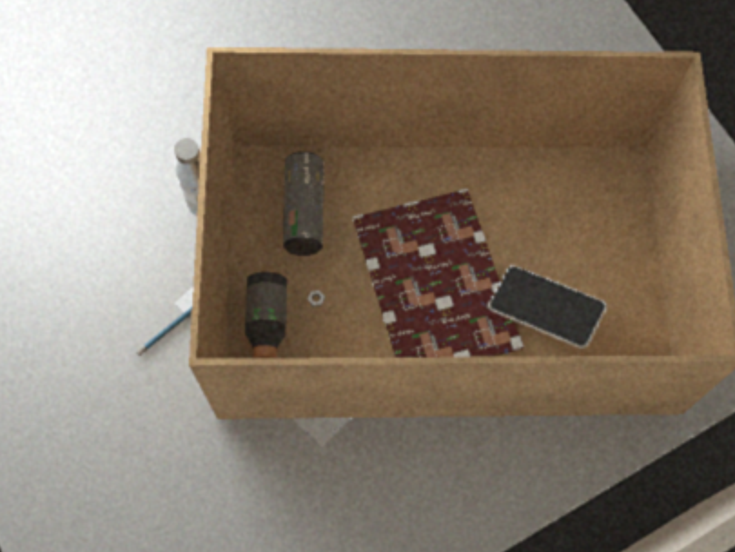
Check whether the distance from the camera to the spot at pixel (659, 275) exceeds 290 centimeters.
no

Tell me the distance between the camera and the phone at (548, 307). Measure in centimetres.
Roughly 127 centimeters from the viewpoint.

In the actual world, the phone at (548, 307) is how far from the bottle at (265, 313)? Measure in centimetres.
Roughly 36 centimeters.

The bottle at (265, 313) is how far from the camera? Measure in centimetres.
Looks like 125 centimeters.

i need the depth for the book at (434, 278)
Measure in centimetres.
About 132 centimeters.

